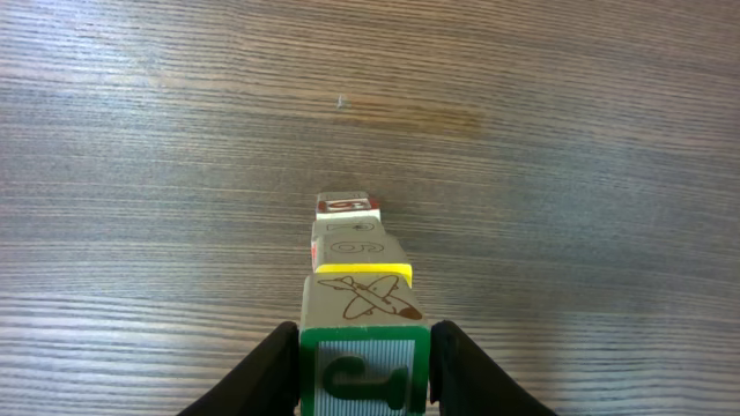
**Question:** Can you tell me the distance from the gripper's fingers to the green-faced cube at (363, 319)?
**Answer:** 1.0 cm

